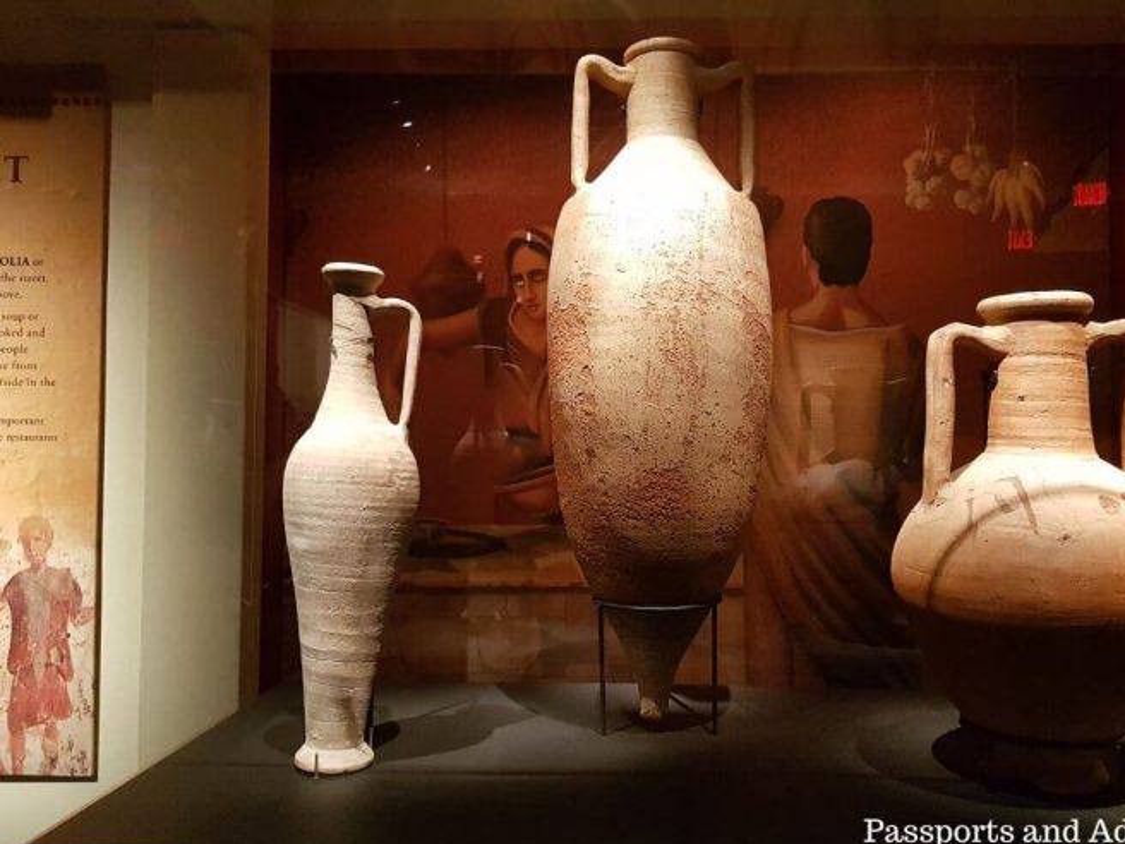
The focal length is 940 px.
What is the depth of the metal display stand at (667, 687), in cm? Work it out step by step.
Endpoints: (656, 605), (657, 731)
True span ≈ 20.2 cm
Span in the image = √((657 − 656)² + (731 − 605)²) = 126 px
Distance = focal length × true span / span in the image = 940 × 20.2 / 126 = 150.7 cm
